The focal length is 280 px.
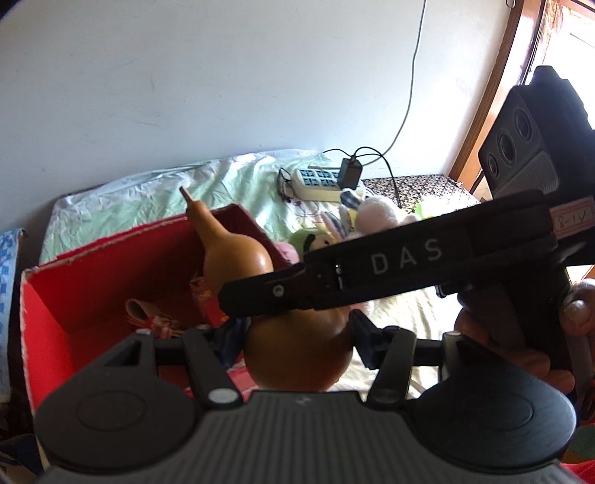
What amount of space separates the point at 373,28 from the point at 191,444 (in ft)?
2.99

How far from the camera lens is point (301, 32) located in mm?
535

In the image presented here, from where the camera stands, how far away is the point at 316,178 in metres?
0.63

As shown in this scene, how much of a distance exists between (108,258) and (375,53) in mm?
851

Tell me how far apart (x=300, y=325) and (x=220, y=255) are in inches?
2.51

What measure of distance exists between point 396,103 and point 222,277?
960 mm

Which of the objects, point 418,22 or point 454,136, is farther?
point 454,136

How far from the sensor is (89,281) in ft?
0.83

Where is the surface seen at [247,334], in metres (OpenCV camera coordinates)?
(-0.026, 0.039, 0.120)

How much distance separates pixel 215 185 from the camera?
58.2 cm

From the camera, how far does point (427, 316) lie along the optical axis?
0.43 m

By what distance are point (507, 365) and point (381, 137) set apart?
3.288ft

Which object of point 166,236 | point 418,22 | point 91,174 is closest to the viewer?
point 166,236

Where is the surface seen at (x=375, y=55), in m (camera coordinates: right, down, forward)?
(0.214, -0.585, 0.677)

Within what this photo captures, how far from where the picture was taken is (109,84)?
0.39 metres

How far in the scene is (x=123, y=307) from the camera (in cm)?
31.1

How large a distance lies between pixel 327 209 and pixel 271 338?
0.51 meters

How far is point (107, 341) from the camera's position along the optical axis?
280mm

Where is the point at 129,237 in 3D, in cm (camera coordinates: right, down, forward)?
(-19.3, -1.1, 26.2)

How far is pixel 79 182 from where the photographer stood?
48.2 centimetres

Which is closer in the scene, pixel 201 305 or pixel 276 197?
pixel 201 305

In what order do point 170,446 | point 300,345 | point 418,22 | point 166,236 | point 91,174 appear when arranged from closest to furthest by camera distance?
point 170,446
point 300,345
point 166,236
point 91,174
point 418,22

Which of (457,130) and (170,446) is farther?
(457,130)
